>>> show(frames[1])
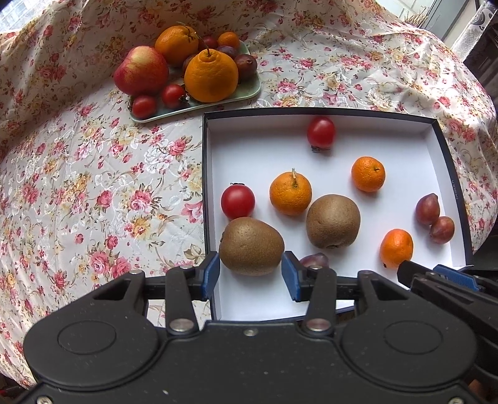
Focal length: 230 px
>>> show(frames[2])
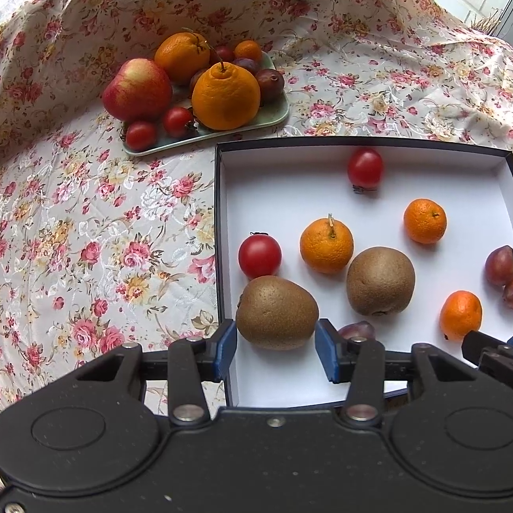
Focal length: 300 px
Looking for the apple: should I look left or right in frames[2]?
left
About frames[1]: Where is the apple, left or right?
left
